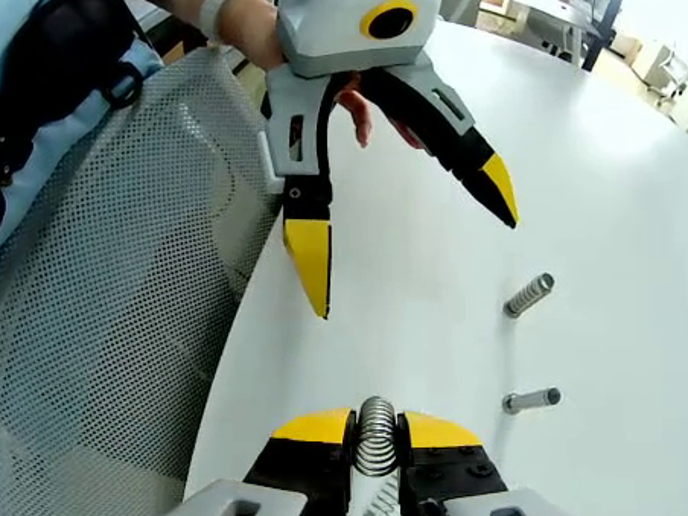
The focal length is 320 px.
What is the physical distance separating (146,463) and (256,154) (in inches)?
11.35

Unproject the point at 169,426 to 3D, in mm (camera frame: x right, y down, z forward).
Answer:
(-147, 138, 213)

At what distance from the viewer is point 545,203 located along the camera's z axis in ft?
0.978

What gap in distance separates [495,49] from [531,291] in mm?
554

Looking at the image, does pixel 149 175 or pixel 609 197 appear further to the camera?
pixel 609 197

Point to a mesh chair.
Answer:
(96,328)

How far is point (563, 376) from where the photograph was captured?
8.31 inches

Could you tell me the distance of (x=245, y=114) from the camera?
0.260 metres

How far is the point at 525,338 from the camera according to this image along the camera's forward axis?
22.9 cm

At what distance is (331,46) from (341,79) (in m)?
0.041

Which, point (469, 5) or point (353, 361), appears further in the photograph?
point (469, 5)

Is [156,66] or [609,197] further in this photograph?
[609,197]

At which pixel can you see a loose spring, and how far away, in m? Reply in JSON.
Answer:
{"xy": [384, 503], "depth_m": 0.175}

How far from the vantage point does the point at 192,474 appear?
181mm

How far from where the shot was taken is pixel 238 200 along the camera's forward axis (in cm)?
28.3

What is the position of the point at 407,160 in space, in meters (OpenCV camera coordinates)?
(0.065, -0.102, 0.321)

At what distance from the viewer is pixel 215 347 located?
0.889ft

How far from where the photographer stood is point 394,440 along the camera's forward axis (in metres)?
0.092

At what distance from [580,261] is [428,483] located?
301mm
